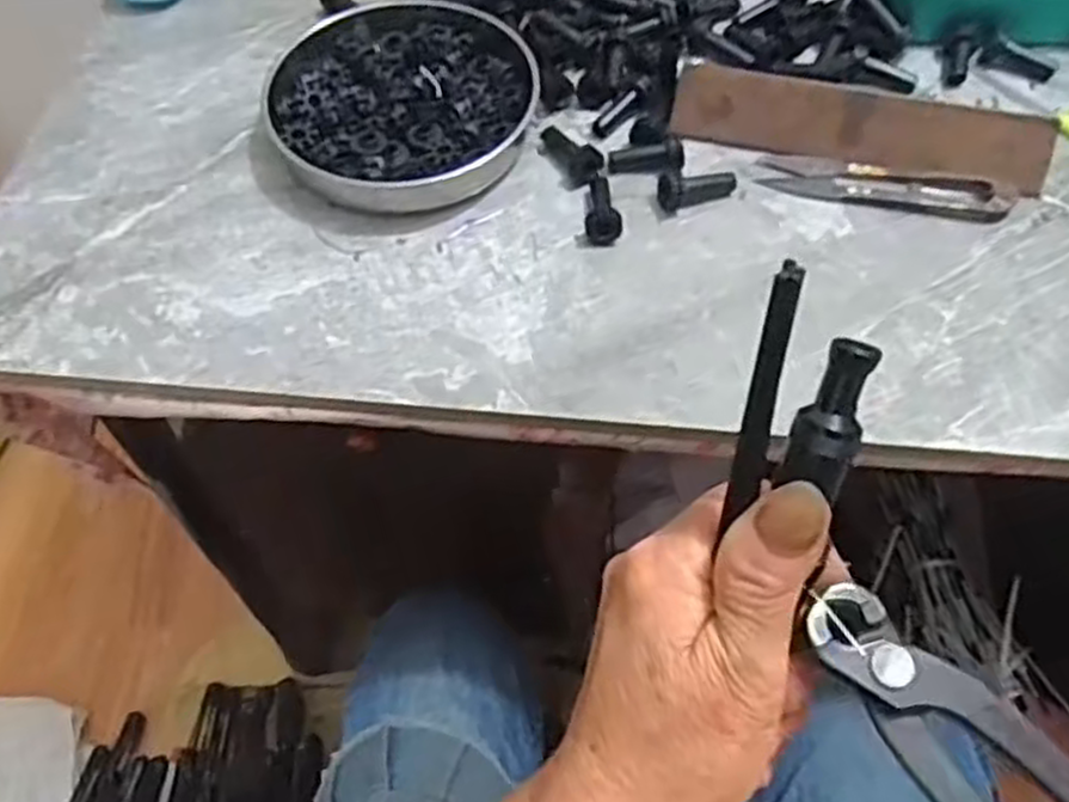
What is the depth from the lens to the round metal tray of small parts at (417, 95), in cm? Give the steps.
Edges: (261, 103), (538, 103)
True size across the line of sight ~ 14.5 cm
Apparent size = 538 - 261 = 277 px
Focal length ~ 900 px
Distance from the camera = focal length * true size / apparent size = 900 * 14.5 / 277 = 47.1 cm
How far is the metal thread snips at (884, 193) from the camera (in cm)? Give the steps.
Edges: (753, 171), (1013, 208)
True size across the line of sight ~ 12.9 cm
Apparent size = sqrt((1013 - 753)**2 + (208 - 171)**2) = 263 px
Distance from the camera = focal length * true size / apparent size = 900 * 12.9 / 263 = 44.1 cm
